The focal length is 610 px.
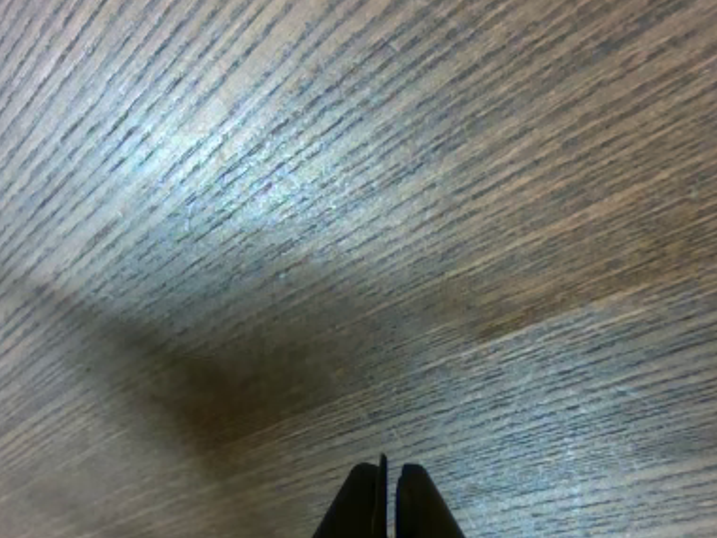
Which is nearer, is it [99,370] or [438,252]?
[438,252]

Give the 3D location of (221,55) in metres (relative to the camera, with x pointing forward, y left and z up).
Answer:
(0.106, 0.023, 0.037)

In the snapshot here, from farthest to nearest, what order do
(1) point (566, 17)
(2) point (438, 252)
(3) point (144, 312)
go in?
(3) point (144, 312) → (2) point (438, 252) → (1) point (566, 17)

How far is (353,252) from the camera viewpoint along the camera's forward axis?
11.1 centimetres

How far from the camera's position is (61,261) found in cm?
14.5

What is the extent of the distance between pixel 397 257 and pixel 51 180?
81 millimetres

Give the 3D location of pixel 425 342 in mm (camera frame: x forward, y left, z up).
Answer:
(112, -12, -13)

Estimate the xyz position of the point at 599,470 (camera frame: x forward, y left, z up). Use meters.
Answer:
(0.107, -0.043, -0.036)

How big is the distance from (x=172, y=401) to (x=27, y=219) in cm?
5.4

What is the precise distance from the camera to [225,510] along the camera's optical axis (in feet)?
0.519

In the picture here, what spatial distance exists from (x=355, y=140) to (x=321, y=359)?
4.6cm

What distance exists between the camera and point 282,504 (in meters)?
0.148

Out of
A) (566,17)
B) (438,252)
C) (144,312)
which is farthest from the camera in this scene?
(144,312)

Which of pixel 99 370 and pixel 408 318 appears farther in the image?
pixel 99 370

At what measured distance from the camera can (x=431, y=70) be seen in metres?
0.092

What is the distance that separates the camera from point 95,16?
0.375 feet

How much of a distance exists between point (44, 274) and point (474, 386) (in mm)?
106

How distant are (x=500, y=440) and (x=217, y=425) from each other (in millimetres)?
68

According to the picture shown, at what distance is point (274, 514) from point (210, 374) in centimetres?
4.0

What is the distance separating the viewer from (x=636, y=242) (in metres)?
0.089

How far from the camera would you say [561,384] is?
103 mm

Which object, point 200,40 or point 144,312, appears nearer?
point 200,40

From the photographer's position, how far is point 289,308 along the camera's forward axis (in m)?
0.122
